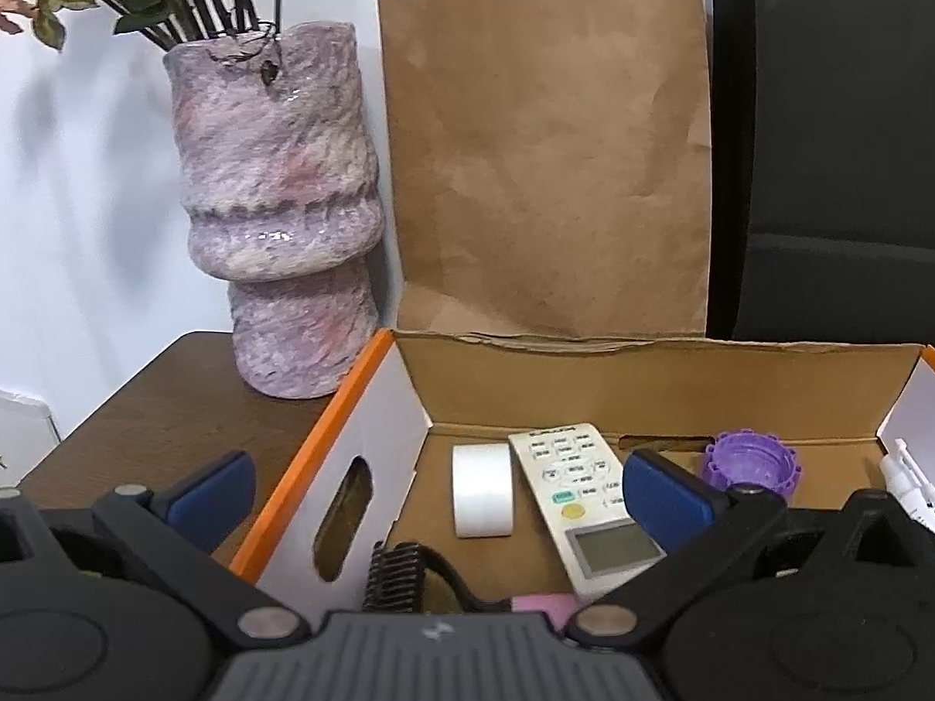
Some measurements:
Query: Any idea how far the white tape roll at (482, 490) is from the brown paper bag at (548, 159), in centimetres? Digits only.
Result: 19.2
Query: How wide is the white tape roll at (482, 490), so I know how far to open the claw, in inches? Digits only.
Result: 1.1
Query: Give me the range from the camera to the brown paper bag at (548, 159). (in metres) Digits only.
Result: 0.328
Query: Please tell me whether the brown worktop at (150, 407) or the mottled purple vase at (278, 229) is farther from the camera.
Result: brown worktop
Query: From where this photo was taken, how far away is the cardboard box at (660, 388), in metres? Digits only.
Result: 0.304
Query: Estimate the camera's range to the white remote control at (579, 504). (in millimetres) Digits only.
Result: 243
